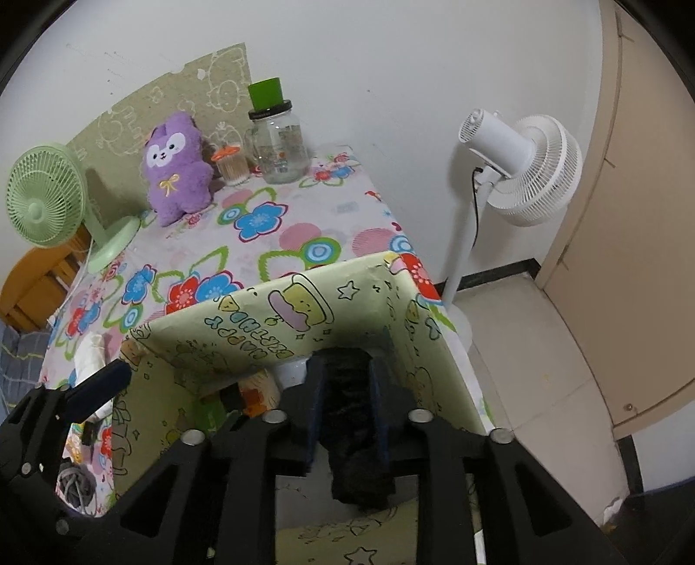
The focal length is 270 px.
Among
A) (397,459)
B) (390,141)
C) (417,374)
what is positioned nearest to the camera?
(397,459)

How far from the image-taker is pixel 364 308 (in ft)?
0.581

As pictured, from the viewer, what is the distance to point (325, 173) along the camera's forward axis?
0.428 metres

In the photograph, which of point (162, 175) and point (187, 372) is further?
point (162, 175)

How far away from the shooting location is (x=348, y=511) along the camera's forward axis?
141 mm

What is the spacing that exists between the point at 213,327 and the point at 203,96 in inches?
19.92

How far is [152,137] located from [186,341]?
0.478 meters

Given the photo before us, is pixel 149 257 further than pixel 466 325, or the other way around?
pixel 466 325

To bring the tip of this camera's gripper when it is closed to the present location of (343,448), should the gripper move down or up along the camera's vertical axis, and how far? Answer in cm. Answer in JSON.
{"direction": "down", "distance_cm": 5.5}

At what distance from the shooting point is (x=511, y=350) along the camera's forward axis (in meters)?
0.928

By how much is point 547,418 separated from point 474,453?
3.495 ft

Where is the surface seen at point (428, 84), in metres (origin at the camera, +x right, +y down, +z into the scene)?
(0.185, -0.475, 0.432)

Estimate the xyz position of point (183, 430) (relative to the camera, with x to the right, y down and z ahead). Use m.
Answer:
(-0.123, 0.100, 0.157)

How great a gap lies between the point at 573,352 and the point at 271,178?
4.249 ft

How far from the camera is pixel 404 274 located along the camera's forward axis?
0.469 feet

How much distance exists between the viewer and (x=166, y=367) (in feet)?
0.538

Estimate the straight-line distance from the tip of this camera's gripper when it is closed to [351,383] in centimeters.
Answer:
4.3

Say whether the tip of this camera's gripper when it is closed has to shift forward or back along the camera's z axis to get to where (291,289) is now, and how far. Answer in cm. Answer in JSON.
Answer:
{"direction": "forward", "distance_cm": 2.2}

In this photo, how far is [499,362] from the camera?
2.974 feet

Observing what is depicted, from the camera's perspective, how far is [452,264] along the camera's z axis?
922 mm

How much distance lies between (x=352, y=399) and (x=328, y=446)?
0.114 feet

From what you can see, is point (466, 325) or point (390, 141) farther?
point (466, 325)

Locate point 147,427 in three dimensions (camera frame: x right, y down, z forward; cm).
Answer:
(-12.9, 8.5, 12.3)

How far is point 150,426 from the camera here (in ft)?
0.414

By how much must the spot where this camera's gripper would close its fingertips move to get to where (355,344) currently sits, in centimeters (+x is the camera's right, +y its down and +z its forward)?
(0.7, -0.1, 7.3)

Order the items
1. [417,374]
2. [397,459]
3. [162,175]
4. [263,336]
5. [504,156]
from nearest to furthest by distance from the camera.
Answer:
[397,459] → [417,374] → [263,336] → [162,175] → [504,156]

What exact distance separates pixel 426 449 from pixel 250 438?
0.051 m
